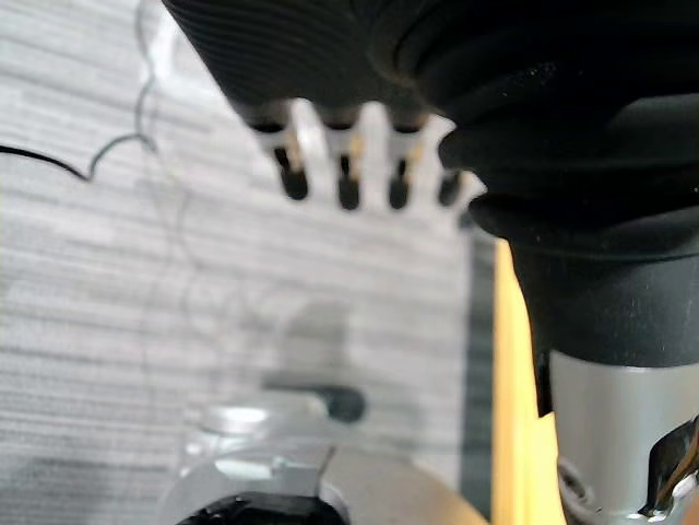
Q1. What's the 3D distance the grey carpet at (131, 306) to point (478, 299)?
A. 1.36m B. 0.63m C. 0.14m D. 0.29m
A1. B.

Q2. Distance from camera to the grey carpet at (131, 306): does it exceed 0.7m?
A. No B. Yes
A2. A.

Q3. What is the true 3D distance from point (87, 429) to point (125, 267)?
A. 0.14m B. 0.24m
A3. B.

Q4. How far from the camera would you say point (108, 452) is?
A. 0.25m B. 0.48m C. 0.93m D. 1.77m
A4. B.

